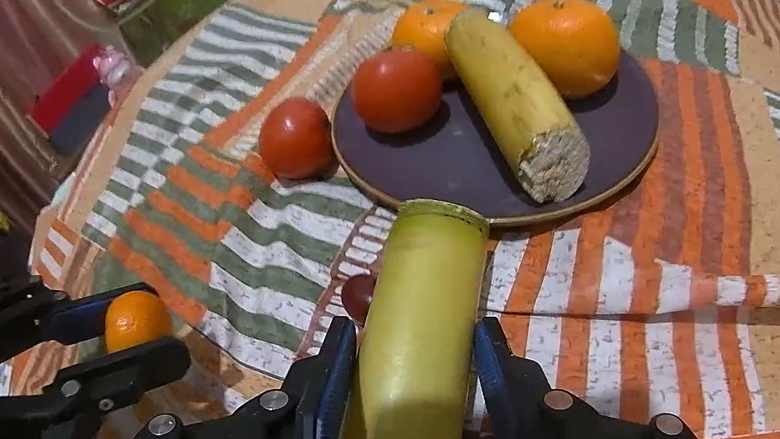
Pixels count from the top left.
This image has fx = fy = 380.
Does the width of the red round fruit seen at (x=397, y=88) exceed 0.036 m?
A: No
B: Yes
B
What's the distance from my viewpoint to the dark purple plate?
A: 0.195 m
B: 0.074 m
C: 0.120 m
A
